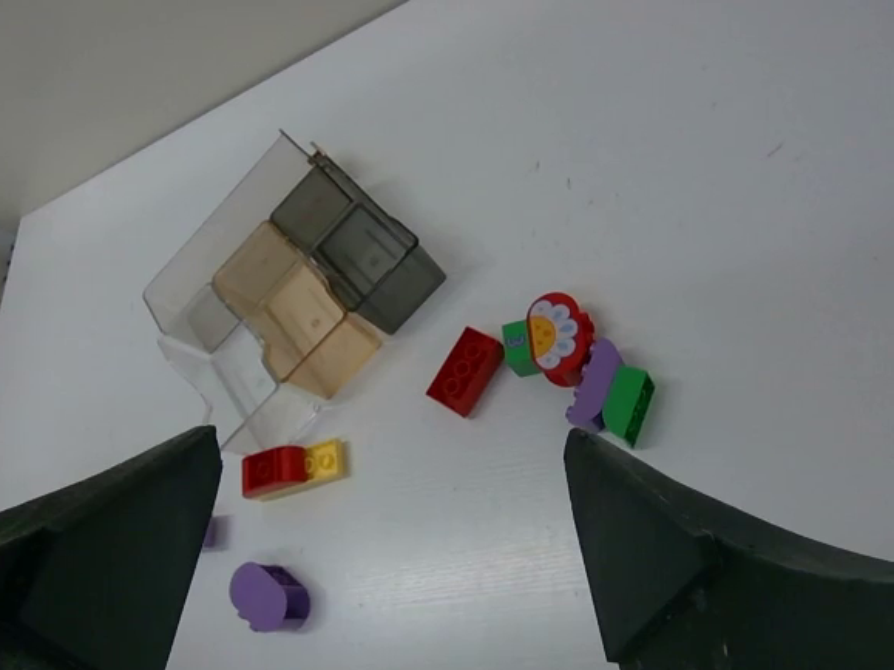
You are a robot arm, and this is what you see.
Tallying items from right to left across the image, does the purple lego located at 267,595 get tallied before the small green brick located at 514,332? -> no
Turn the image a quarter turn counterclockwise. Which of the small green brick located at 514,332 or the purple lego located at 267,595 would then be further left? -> the small green brick
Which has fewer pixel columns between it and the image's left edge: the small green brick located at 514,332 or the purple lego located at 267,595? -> the purple lego
